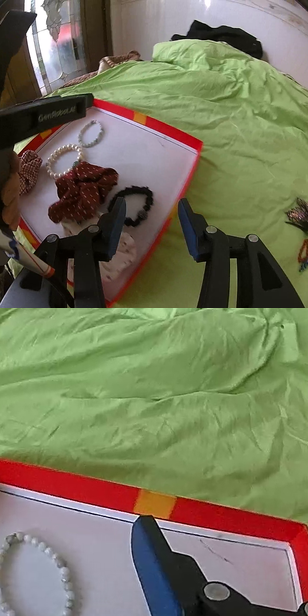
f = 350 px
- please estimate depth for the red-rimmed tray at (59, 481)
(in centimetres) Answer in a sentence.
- The range from the camera to the red-rimmed tray at (59, 481) is 22.9 cm.
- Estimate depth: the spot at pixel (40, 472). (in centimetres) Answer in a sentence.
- Relative to the camera, the spot at pixel (40, 472) sits at a depth of 22.3 cm.
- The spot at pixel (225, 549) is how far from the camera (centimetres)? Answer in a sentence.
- The distance from the camera to the spot at pixel (225, 549) is 24.9 cm.
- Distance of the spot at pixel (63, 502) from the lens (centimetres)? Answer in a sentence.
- Looking through the camera, the spot at pixel (63, 502) is about 23.6 cm away.
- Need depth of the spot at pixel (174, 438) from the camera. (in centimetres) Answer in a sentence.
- From where the picture was taken, the spot at pixel (174, 438) is about 33.4 cm away.
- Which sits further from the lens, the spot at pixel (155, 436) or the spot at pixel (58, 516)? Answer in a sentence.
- Comparing the spot at pixel (58, 516) with the spot at pixel (155, 436), the object at greater depth is the spot at pixel (155, 436).
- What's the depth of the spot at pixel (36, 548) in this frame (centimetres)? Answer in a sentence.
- From the viewpoint of this photo, the spot at pixel (36, 548) is 20.6 cm away.
